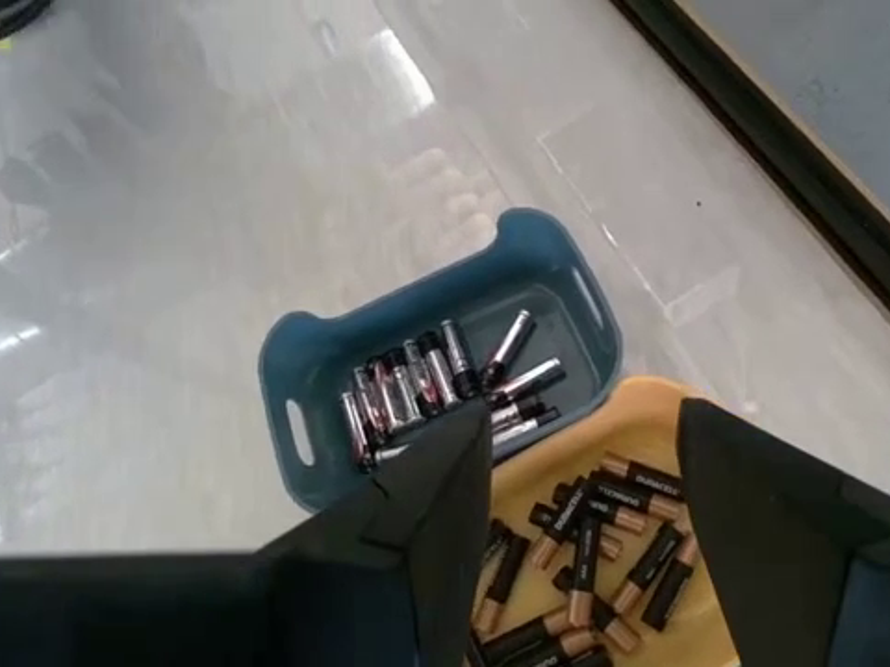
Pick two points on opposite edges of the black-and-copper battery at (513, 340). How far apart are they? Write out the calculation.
True size ≈ 4.5 cm
Opposite edges: (484, 387), (530, 315)
Apparent size = √((530 - 484)² + (387 - 315)²) = 85 px
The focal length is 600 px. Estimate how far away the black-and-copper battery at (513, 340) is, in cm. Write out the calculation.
Depth = focal length · true size / apparent size = 600 · 4.5 / 85 = 31.8 cm
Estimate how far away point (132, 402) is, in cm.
35.5
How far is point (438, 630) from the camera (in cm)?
7.1
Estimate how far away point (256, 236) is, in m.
0.387
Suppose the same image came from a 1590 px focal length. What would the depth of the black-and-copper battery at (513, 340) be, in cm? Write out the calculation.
Depth = focal length · true size / apparent size = 1590 · 4.5 / 85 = 84.2 cm
